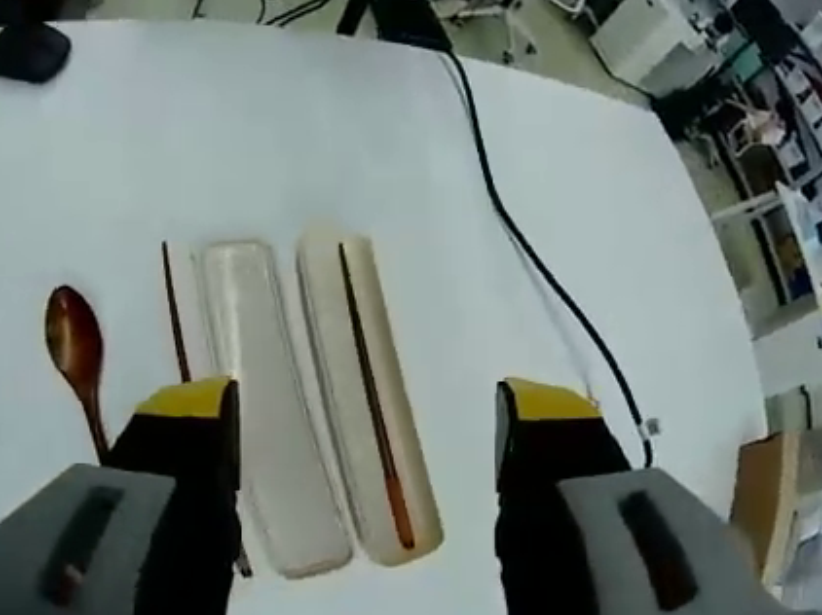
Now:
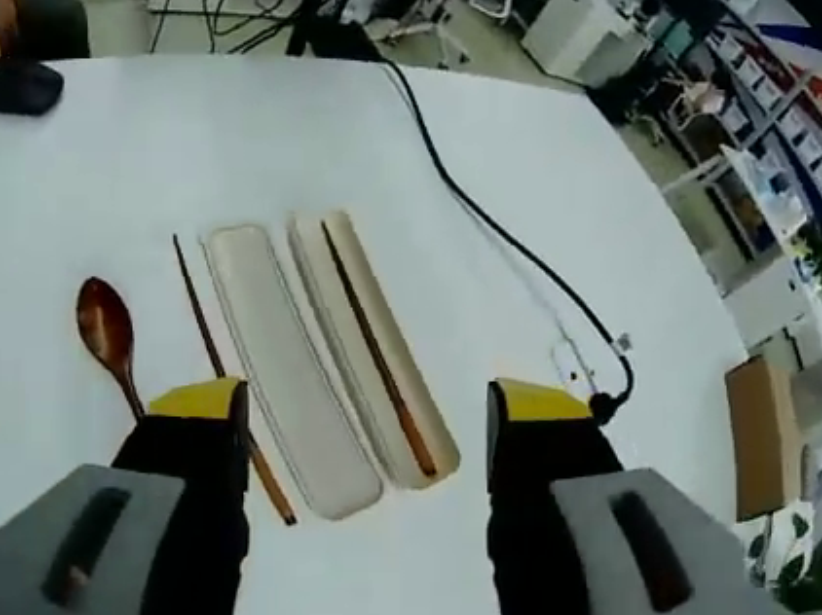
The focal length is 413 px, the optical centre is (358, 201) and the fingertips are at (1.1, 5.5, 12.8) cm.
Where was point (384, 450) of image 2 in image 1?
[361, 516]
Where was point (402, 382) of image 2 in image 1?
[396, 442]
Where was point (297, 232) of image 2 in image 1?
[306, 256]
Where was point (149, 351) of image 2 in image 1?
[118, 377]
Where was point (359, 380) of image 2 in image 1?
[348, 436]
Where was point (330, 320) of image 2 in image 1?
[326, 363]
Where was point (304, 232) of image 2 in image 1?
[315, 257]
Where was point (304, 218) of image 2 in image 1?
[319, 240]
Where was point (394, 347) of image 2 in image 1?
[395, 402]
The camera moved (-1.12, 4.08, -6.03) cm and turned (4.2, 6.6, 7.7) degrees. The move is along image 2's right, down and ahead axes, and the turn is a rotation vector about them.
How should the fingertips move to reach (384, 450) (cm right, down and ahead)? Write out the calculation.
Match in image 1: (361, 516)
Lens distortion: too large to triangulate
Estimated depth ≈ 25.2 cm
Right of the camera ≈ 1.8 cm
Down from the camera ≈ 17.5 cm
Offset = (right, down, depth) − fingertips = (1.8, 17.5, 25.2) − (1.1, 5.5, 12.8) = (0.7, 12.0, 12.4) cm
Between the fingers? no
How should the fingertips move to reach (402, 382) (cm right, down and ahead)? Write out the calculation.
Match in image 1: (396, 442)
Lens distortion: too large to triangulate
Estimated depth ≈ 28.8 cm
Right of the camera ≈ 3.3 cm
Down from the camera ≈ 13.6 cm
Offset = (right, down, depth) − fingertips = (3.3, 13.6, 28.8) − (1.1, 5.5, 12.8) = (2.2, 8.1, 16.0) cm
Between the fingers? no
